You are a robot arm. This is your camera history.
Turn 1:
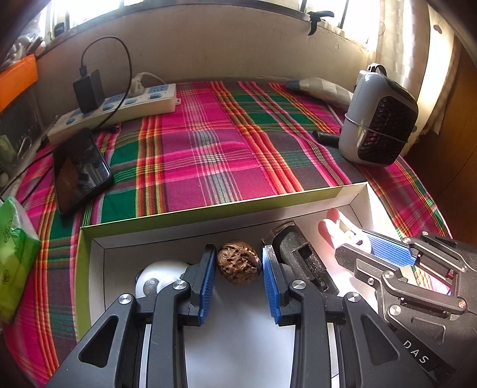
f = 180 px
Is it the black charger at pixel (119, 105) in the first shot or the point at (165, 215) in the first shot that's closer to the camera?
point at (165, 215) in the first shot
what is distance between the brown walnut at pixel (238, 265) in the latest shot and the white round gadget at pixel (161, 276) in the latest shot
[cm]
4.6
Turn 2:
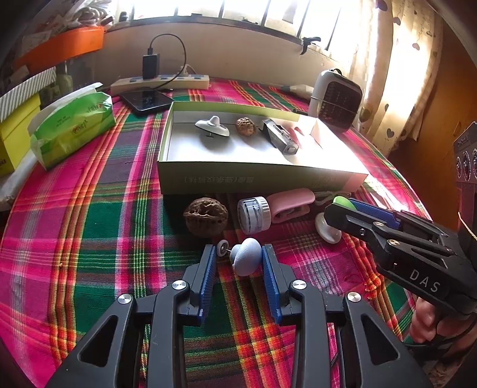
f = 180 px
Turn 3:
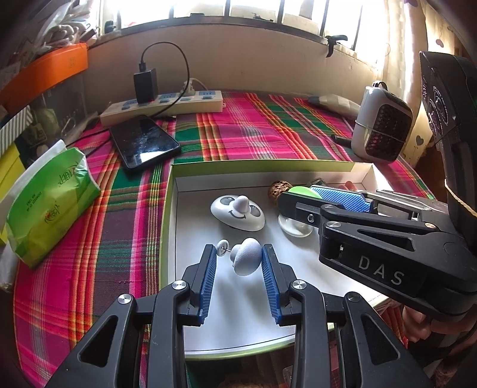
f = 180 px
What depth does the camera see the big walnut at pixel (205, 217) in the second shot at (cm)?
12.2
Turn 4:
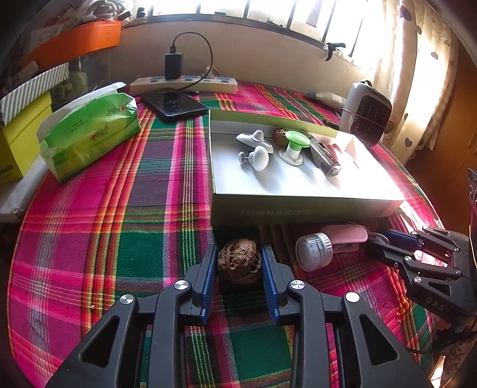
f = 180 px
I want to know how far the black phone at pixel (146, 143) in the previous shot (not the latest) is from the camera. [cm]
21.8
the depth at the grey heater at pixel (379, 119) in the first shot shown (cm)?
15.3
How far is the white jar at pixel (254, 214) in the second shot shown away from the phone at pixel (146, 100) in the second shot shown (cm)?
30.5
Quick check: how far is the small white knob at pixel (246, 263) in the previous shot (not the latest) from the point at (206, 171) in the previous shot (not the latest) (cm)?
9.2
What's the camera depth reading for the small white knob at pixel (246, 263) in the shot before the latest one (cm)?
10.9
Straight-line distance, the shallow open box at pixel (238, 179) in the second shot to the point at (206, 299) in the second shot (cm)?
10.4
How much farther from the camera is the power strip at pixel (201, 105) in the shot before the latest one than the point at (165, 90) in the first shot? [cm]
5.8
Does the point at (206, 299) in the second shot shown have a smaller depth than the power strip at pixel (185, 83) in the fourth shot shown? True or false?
True
